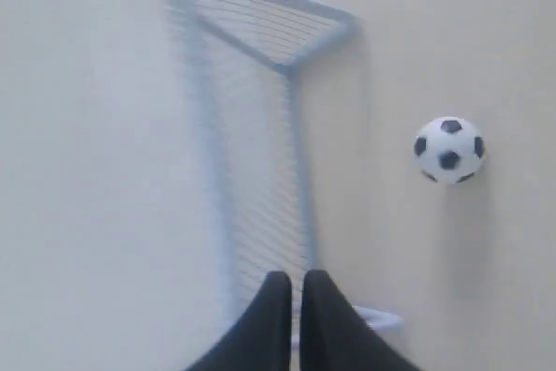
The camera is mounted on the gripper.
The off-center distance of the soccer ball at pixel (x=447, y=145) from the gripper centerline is 83 mm right.
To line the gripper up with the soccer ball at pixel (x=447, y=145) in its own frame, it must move 11 mm up.
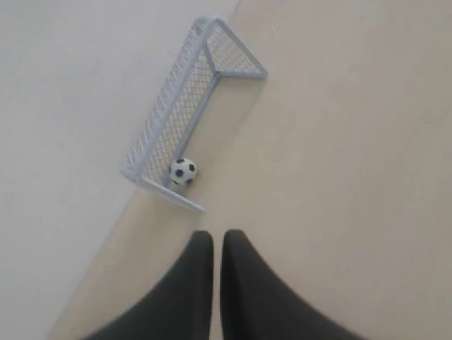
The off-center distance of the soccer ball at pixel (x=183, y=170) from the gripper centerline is 47 mm left.
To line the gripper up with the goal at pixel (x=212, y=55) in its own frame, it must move 36 mm up.
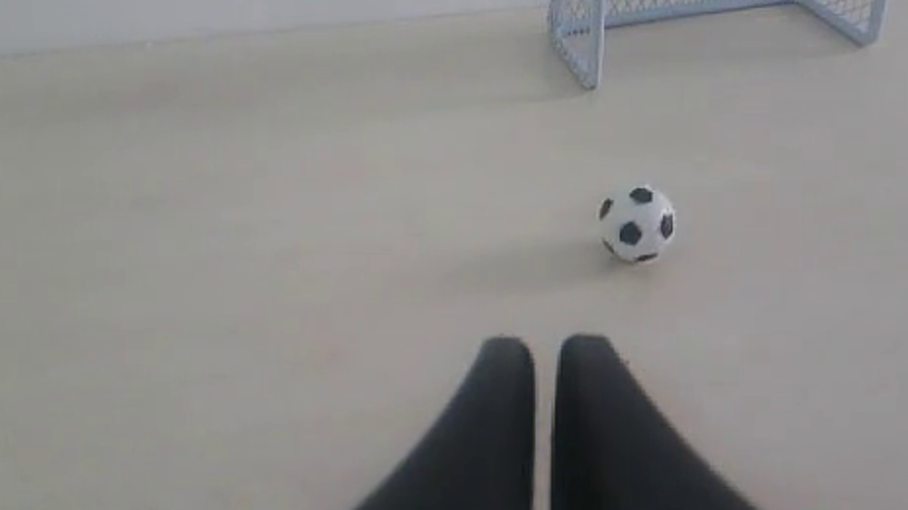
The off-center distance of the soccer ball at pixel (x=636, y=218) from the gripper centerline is 38 mm right.
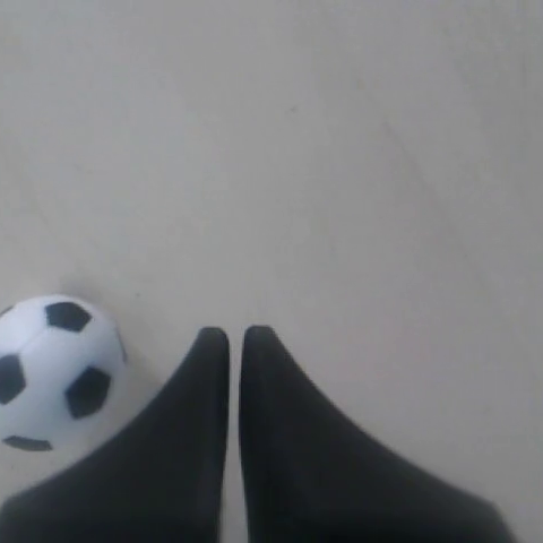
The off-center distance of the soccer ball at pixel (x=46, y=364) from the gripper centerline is 41 mm left.
